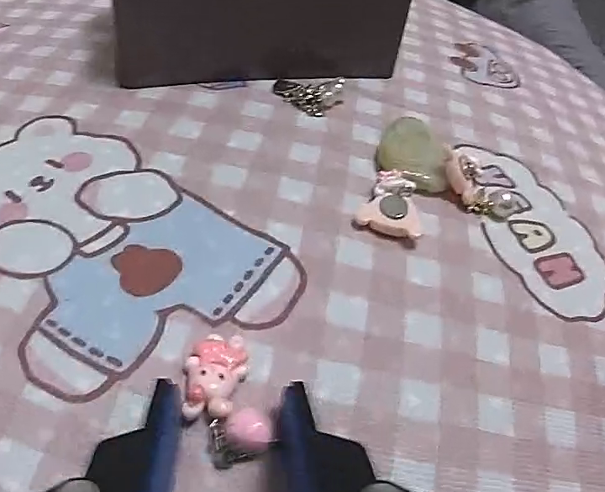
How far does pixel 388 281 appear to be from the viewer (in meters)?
0.165

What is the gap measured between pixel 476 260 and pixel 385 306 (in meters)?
0.045

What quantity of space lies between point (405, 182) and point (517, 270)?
5.2cm

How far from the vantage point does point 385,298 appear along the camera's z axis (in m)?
0.160

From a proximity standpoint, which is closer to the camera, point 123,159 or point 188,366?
point 188,366

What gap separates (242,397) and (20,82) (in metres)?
0.188

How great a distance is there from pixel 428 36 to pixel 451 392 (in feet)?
0.838

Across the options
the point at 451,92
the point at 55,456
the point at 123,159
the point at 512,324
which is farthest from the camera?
the point at 451,92

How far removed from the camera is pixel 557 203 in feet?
0.705

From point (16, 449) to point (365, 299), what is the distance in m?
0.108

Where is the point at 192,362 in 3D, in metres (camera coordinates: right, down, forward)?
(-0.028, 0.030, 0.130)

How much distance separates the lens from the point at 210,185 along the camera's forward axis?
0.599 ft

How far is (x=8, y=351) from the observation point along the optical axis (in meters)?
0.122

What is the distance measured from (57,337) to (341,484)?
0.088 m

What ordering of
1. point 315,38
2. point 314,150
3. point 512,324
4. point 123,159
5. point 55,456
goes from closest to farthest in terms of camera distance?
point 55,456, point 512,324, point 123,159, point 314,150, point 315,38

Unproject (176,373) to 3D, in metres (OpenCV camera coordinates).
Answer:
(-0.032, 0.033, 0.129)

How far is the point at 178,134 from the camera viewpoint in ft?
0.658

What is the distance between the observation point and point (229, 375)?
0.129 m

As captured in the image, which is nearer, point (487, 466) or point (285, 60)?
point (487, 466)

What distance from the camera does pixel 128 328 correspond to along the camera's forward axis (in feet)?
0.446

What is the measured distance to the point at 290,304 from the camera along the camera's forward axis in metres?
0.152

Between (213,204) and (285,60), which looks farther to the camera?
(285,60)

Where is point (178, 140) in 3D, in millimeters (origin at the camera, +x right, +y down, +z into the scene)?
(-48, -42, 198)
